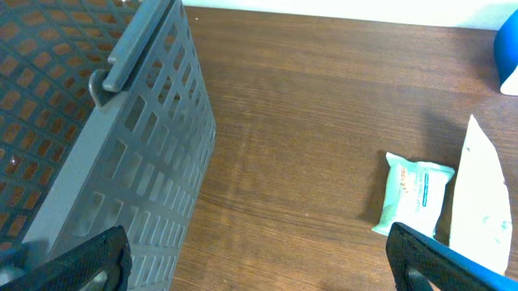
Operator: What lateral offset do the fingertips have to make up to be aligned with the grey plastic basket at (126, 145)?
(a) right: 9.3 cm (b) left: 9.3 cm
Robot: b
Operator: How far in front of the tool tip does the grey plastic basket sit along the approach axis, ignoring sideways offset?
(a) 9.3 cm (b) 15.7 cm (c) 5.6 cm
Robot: a
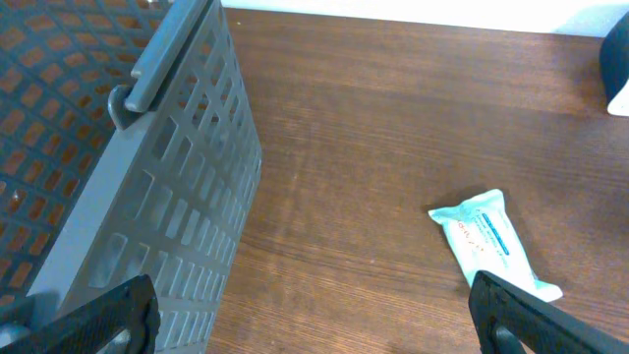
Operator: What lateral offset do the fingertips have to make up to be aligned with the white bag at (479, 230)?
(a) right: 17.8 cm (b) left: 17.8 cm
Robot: a
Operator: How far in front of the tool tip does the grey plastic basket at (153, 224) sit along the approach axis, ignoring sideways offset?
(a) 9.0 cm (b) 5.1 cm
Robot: a
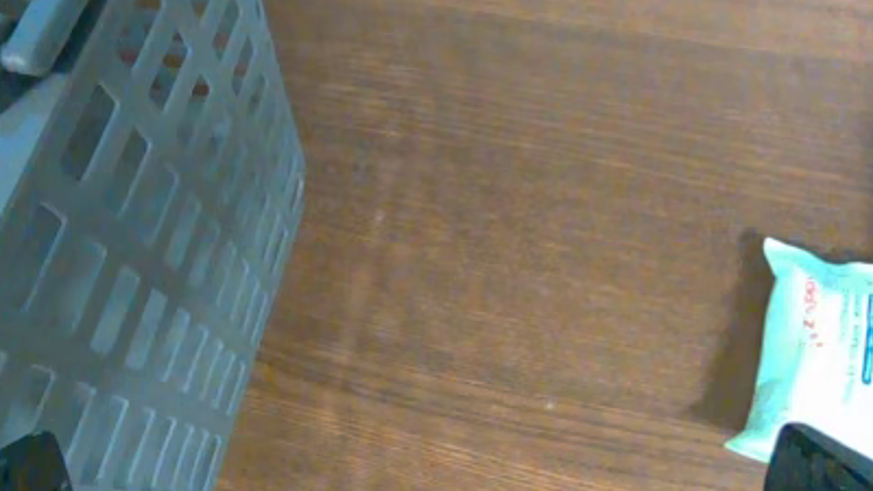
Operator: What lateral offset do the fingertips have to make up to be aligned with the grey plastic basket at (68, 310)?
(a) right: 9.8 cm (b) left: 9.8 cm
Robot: b
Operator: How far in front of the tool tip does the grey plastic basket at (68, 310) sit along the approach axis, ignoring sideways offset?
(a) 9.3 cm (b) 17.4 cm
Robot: a
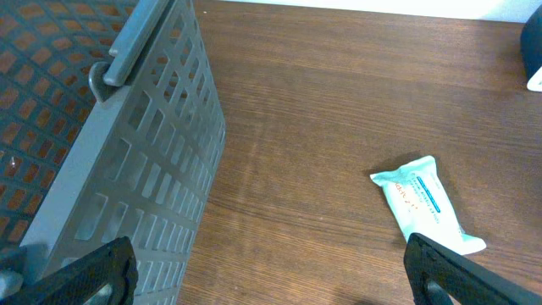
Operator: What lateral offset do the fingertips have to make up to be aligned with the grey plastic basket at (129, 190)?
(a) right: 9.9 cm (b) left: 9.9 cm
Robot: b
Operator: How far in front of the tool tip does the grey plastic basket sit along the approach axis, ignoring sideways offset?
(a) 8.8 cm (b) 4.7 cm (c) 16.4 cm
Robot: a
